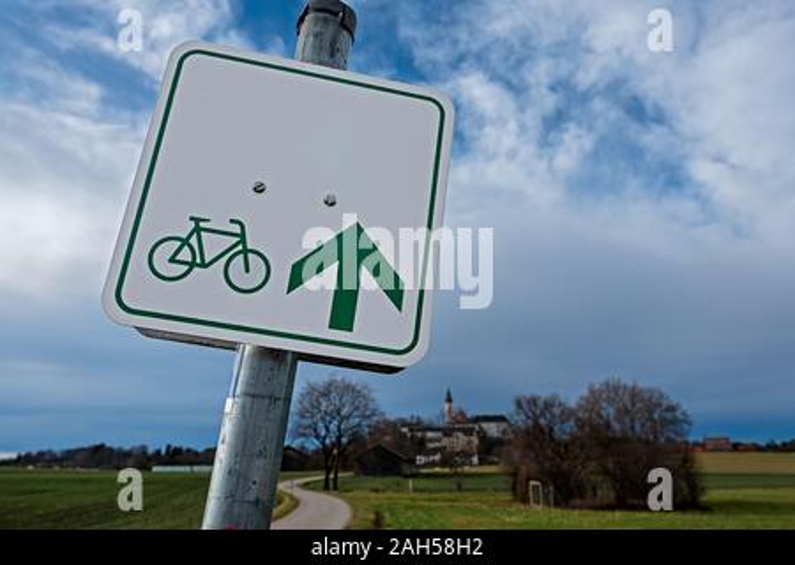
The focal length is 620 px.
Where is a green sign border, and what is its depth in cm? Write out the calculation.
Position in the image: (253, 329)
Edge pixels: (133, 226), (433, 195)
Span in the image = √((433 − 133)² + (226 − 195)²) = 302 px
Physical span ≈ 28.2 cm
Depth = focal length × physical span / span in the image = 620 × 28.2 / 302 = 57.9 cm
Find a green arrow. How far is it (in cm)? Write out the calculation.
Position in the image: (348, 272)
Edge pixels: (294, 263), (401, 285)
Span in the image = √((401 − 294)² + (285 − 263)²) = 109 px
Physical span ≈ 10.9 cm
Depth = focal length × physical span / span in the image = 620 × 10.9 / 109 = 62.0 cm
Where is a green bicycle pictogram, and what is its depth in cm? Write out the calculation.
Position in the image: (195, 256)
Edge pixels: (151, 249), (269, 265)
Span in the image = √((269 − 151)² + (265 − 249)²) = 119 px
Physical span ≈ 11.4 cm
Depth = focal length × physical span / span in the image = 620 × 11.4 / 119 = 59.4 cm
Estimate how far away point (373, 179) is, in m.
0.663
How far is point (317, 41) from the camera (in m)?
0.735
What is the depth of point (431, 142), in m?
0.709
